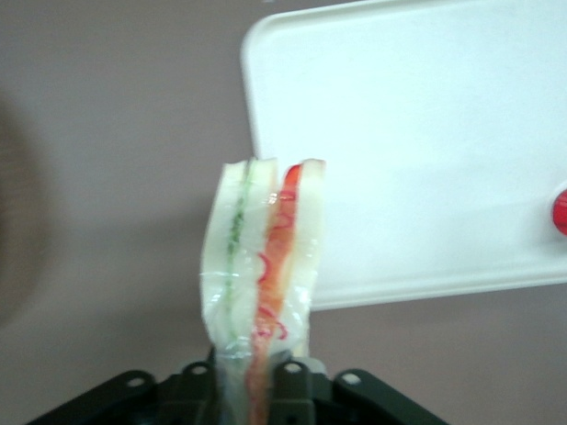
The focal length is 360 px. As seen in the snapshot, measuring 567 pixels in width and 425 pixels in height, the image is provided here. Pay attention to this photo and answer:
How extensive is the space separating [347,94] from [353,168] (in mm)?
67

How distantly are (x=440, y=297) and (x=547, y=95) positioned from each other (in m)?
0.206

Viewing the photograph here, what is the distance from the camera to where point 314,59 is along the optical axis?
1.040 feet

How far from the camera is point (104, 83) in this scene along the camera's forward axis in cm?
33.3

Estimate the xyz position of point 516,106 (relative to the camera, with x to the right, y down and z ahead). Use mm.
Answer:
(208, -94, 312)

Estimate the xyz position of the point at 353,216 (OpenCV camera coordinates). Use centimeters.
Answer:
(6.6, 0.4, 33.6)

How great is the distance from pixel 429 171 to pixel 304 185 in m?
0.201

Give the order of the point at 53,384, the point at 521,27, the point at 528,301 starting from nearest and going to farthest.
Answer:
the point at 521,27 < the point at 528,301 < the point at 53,384

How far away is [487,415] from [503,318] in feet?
0.353

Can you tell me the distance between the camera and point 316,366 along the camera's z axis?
0.119 metres

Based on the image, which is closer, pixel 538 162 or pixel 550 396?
pixel 538 162

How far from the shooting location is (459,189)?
32.7cm

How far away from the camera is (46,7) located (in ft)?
1.068

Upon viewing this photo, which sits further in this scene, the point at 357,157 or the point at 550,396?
the point at 550,396

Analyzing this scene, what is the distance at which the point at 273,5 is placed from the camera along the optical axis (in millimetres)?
313

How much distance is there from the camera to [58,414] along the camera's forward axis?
9.2cm

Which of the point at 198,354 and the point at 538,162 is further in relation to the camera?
the point at 198,354

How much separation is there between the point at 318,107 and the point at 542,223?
0.236 m

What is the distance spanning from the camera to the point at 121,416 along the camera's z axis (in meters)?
0.098

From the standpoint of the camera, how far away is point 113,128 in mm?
339

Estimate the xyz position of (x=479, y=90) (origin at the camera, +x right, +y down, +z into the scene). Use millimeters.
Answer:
(174, -108, 312)

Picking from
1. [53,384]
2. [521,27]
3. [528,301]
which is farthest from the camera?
[53,384]

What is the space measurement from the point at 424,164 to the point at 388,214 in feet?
0.183
